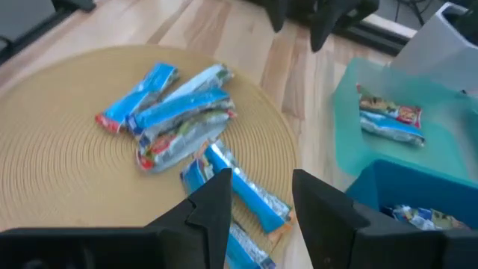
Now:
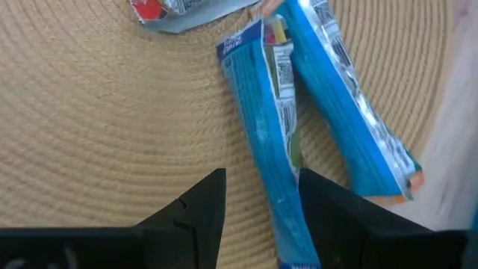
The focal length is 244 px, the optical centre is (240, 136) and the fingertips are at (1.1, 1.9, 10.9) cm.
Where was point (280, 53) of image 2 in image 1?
[207, 169]
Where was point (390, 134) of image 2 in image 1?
[269, 194]
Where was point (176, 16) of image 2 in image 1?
[159, 165]
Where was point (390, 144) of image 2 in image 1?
[269, 198]
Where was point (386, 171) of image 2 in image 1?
[273, 213]
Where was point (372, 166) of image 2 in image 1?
[265, 212]
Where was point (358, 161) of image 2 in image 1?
[258, 212]
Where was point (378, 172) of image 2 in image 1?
[269, 215]
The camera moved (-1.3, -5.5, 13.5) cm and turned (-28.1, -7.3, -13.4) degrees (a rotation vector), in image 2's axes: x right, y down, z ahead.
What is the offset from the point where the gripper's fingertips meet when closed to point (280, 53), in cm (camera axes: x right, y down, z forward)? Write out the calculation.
Same point in image 1: (207, 169)
Lens distortion: small
With the camera's turn undone = (207, 169) rotated by (28.1, 7.3, 13.4) degrees = (245, 41)
Parallax in x = 245 - 280 = -35 px
Pixels from centre = 245 - 240 = 5 px
Depth = (focal length · move right - pixels from centre · move ahead) / parallax = (244 · (-1.3) - 5 · 13.5) / (-35) = (-317.2 - 67.5) / (-35) = -384.7 / (-35) = 11.0 cm
Right of the camera = (x - centre x) · depth / focal length = (280 - 240) · 11.0 / 244 = 1.8 cm
Down from the camera = (y - centre y) · depth / focal length = (53 - 136) · 11.0 / 244 = -3.7 cm
From the fingertips = (right, down, depth) - fingertips = (1.8, -3.7, 11.0) - (1.1, 1.9, 10.9) = (0.7, -5.6, 0.1) cm
If I closed now, would that point be between the fingertips? no
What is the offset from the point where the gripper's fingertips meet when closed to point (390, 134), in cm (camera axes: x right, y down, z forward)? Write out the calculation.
Same point in image 1: (269, 194)
Lens distortion: small
With the camera's turn undone = (269, 194) rotated by (28.1, 7.3, 13.4) degrees = (301, 82)
Parallax in x = 301 - 390 = -89 px
Pixels from centre = 301 - 240 = 61 px
Depth = (focal length · move right - pixels from centre · move ahead) / parallax = (244 · (-1.3) - 61 · 13.5) / (-89) = (-317.2 - 823.5) / (-89) = -1140.7 / (-89) = 12.8 cm
Right of the camera = (x - centre x) · depth / focal length = (390 - 240) · 12.8 / 244 = 7.9 cm
Down from the camera = (y - centre y) · depth / focal length = (134 - 136) · 12.8 / 244 = -0.1 cm
From the fingertips = (right, down, depth) - fingertips = (7.9, -0.1, 12.8) - (1.1, 1.9, 10.9) = (6.8, -2.0, 1.9) cm
If I closed now, would that point be between the fingertips? no
